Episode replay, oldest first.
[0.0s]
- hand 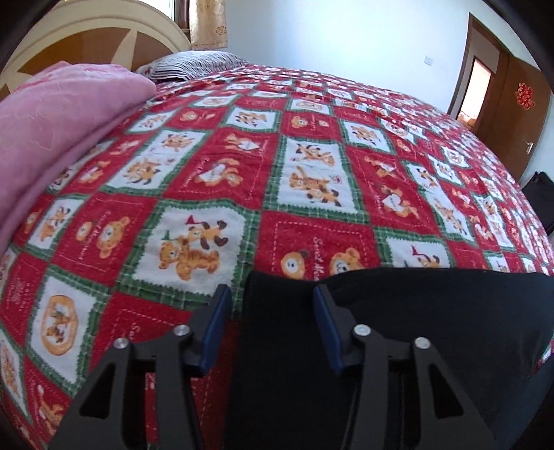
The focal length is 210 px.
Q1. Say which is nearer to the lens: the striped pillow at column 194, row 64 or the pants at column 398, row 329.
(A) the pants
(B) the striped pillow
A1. A

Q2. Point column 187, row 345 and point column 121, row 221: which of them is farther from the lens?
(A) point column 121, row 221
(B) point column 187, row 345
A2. A

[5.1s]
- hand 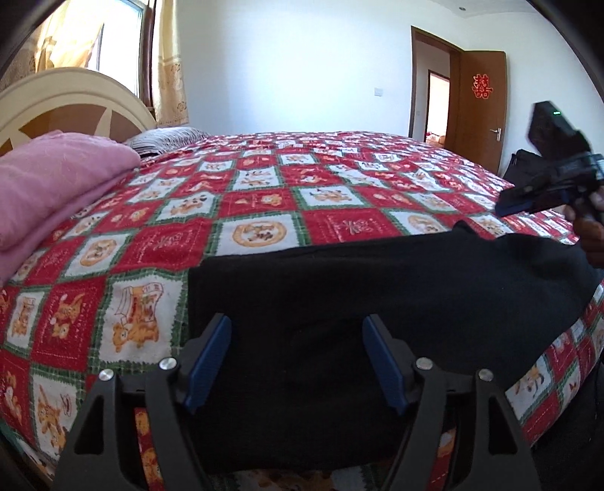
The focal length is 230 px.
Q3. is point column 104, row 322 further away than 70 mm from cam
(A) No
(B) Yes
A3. B

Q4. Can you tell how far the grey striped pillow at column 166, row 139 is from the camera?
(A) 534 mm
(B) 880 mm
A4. B

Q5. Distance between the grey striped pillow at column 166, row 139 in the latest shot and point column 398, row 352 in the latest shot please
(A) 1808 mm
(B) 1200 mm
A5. B

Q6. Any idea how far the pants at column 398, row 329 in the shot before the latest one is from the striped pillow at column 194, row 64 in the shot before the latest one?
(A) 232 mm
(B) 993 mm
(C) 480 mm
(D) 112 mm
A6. B

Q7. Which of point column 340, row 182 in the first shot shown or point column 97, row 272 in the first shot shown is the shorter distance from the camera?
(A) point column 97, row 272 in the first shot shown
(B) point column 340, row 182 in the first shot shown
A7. A

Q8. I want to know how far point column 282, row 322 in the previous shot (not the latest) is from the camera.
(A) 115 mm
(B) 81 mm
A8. A

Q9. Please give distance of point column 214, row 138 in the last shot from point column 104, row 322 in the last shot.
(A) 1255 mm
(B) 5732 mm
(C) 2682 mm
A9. A

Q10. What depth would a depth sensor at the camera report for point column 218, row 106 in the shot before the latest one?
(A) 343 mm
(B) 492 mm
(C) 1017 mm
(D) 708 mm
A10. A

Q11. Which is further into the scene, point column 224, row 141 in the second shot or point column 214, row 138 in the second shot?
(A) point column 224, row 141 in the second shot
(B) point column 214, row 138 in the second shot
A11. B

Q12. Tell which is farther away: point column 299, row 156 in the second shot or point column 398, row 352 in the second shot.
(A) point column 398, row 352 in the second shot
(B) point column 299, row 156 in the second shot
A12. B

